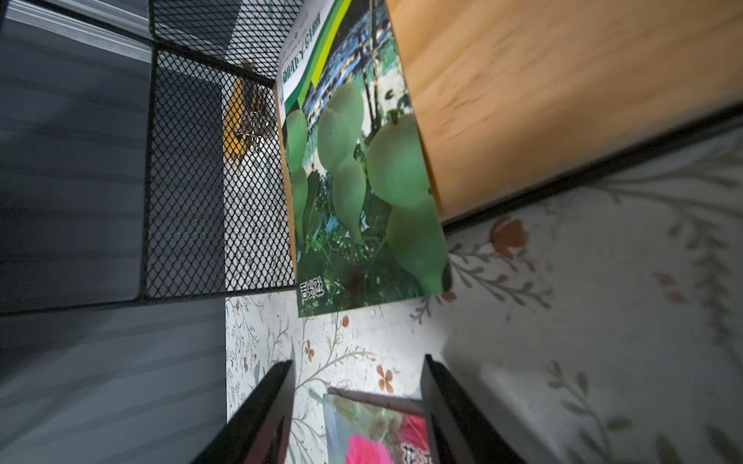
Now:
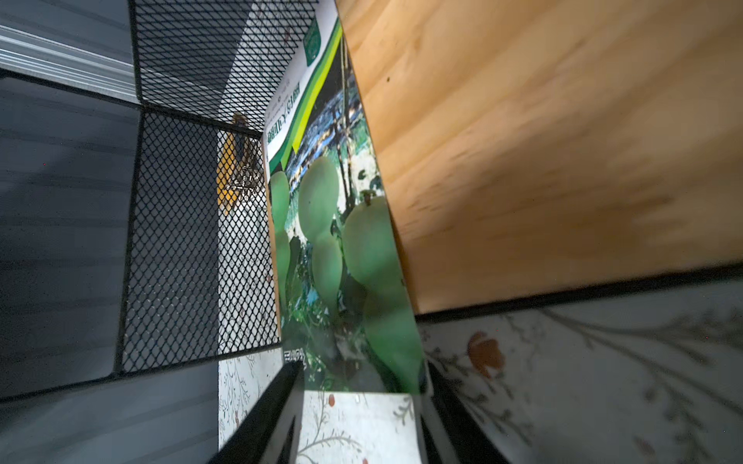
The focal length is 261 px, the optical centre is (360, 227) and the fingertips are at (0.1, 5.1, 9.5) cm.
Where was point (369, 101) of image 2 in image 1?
[400, 11]
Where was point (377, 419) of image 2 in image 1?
[393, 326]
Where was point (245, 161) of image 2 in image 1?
[255, 108]
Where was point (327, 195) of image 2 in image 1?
[351, 120]
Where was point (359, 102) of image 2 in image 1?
[388, 20]
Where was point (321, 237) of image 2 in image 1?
[343, 164]
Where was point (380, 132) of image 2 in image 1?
[411, 40]
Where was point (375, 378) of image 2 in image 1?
[395, 288]
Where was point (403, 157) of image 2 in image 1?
[438, 59]
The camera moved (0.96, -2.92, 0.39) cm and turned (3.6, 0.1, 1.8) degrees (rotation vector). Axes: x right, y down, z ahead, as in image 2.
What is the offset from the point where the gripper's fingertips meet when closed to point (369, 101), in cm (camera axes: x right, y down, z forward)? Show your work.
Match in image 1: (400, 11)
Lens distortion: small
With the camera's turn undone = (400, 11) rotated by (-3.6, -0.1, -1.8) degrees = (391, 36)
Shift in y = 36 - 101 = -65 px
Pixels from centre = 36 - 227 = -191 px
Depth = (focal length * move down - pixels from centre * move ahead) / shift = (261 * (-2.92) - (-191) * 0.39) / (-65) = (-762.12 - (-74.49)) / (-65) = -687.63 / (-65) = 10.6 cm
Right of the camera: about 0.4 cm
Down from the camera: about -4.8 cm
From the fingertips = (right, down, depth) - fingertips = (0.4, -4.8, 10.6) - (0.1, 5.1, 9.5) = (0.3, -9.9, 1.1) cm
Between the fingers? no
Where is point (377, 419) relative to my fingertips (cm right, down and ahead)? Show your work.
Match in image 1: (393, 326)
Lens distortion: small
With the camera's turn undone = (393, 326) rotated by (-3.6, -0.1, -1.8) degrees = (397, 344)
Shift in y = 344 - 419 = -75 px
Pixels from centre = 344 - 227 = 117 px
Depth = (focal length * move down - pixels from centre * move ahead) / shift = (261 * (-2.92) - 117 * 0.39) / (-75) = (-762.12 - 45.63) / (-75) = -807.75 / (-75) = 10.8 cm
Right of the camera: about 0.7 cm
Down from the camera: about 7.5 cm
From the fingertips = (right, down, depth) - fingertips = (0.7, 7.5, 10.8) - (0.1, 5.1, 9.5) = (0.6, 2.4, 1.3) cm
Between the fingers? no
